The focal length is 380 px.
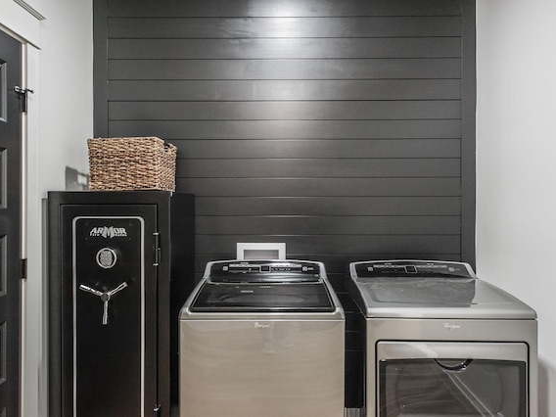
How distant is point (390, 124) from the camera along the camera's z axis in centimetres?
226

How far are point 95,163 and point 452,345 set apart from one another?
179 centimetres

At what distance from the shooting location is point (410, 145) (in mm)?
2264

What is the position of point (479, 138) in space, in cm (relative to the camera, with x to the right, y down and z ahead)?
(120, -42, 223)

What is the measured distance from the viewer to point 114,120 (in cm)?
226

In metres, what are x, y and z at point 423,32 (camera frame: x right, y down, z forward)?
(0.88, -1.06, 2.26)

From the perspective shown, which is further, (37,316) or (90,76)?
(90,76)

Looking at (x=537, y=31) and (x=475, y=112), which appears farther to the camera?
(x=475, y=112)

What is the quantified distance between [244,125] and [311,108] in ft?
1.38

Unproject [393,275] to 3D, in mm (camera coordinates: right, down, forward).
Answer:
(645, 375, 2102)

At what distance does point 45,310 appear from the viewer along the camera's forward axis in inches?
67.9

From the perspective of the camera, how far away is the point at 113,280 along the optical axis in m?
1.65

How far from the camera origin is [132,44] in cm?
226

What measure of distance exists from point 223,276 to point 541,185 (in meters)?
1.59

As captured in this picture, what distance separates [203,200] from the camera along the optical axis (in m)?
2.27

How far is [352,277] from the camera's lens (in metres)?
2.06

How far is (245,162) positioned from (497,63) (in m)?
1.50

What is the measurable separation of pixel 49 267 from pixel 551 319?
2.19m

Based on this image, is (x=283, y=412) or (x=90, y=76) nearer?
(x=283, y=412)

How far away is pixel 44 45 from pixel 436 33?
6.97ft

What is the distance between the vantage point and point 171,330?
1.69m
